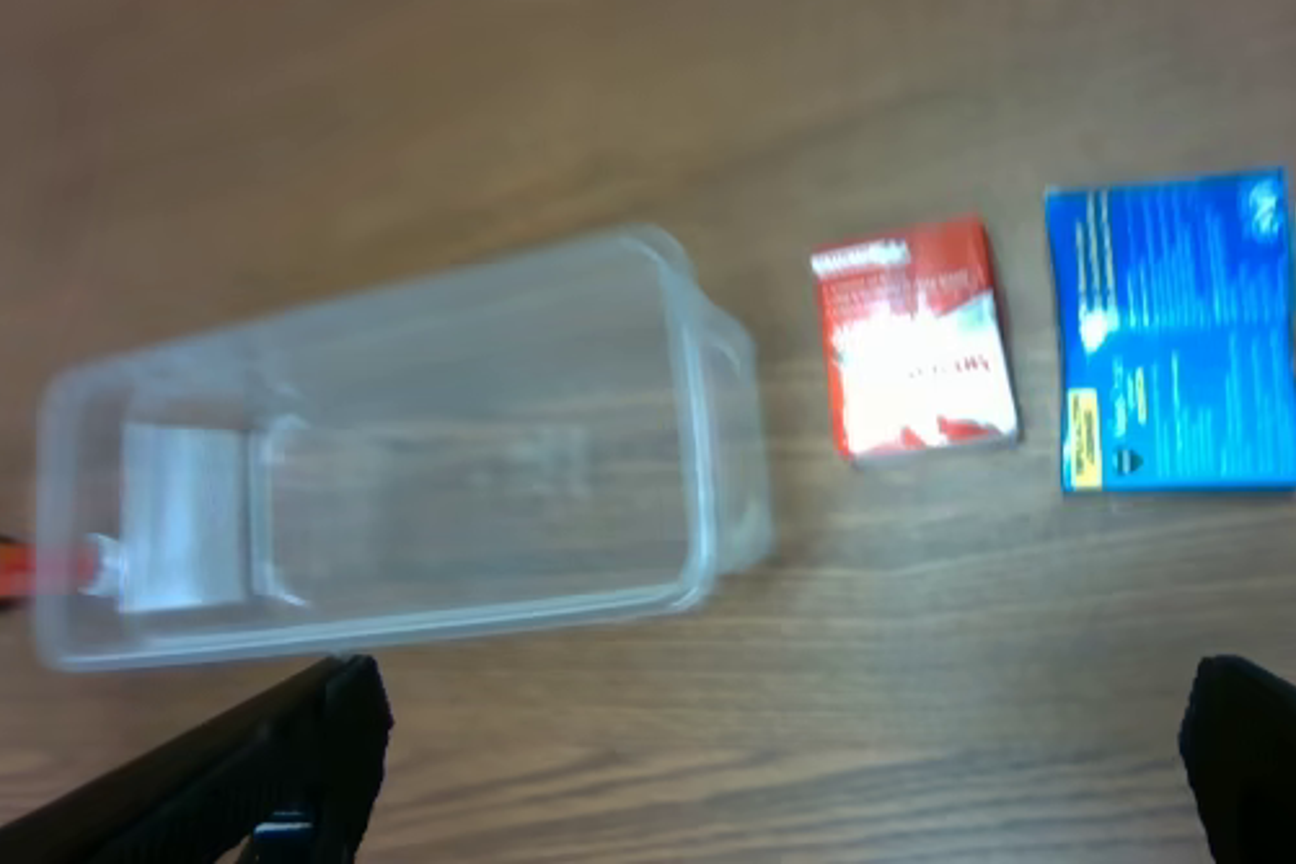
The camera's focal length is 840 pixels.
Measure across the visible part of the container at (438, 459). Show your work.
Actual size ~ 32.2 cm
Edges: (40, 489), (757, 408)
Apparent size = sqrt((757 - 40)**2 + (489 - 408)**2) = 722 px
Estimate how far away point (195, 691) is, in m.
0.458
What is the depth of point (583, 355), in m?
0.405
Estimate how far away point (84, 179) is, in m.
0.545
